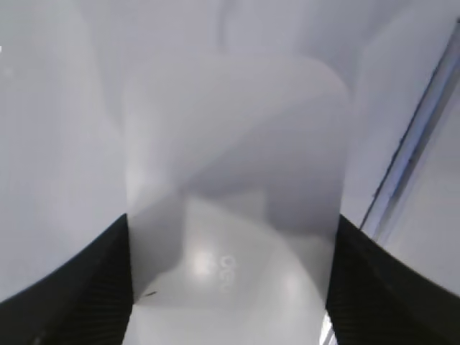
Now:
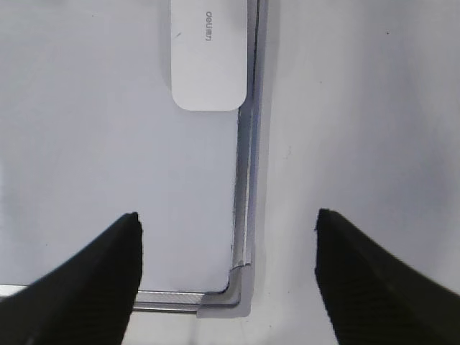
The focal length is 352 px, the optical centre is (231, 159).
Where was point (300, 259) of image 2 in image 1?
out of view
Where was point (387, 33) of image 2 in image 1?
out of view
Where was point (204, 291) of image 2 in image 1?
out of view
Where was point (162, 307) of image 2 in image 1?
out of view
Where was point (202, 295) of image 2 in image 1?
out of view
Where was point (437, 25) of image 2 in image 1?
out of view
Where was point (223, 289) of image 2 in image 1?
out of view
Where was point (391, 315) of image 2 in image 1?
on the gripper
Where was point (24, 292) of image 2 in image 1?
on the gripper
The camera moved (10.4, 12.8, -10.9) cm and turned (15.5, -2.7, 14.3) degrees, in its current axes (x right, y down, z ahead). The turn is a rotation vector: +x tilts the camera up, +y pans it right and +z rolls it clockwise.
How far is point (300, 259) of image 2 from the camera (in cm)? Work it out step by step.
Same point in image 1: out of view, so can't triangulate
Depth: about 33.9 cm
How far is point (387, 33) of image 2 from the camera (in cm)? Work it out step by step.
Same point in image 1: out of view, so can't triangulate
Depth: about 33.5 cm
